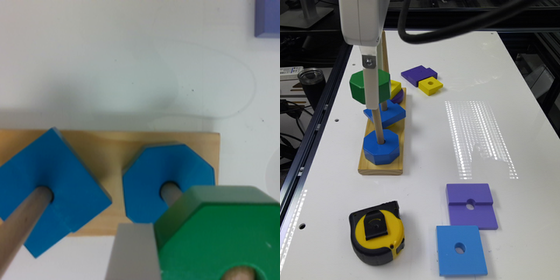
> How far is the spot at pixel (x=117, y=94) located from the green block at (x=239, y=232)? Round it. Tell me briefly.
Just about 8 in.
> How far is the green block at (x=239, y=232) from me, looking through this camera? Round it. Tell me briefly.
Close to 4 in.
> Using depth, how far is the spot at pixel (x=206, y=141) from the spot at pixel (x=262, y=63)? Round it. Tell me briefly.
Somewhere around 3 in.
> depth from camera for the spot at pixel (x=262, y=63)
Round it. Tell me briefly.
Approximately 12 in.
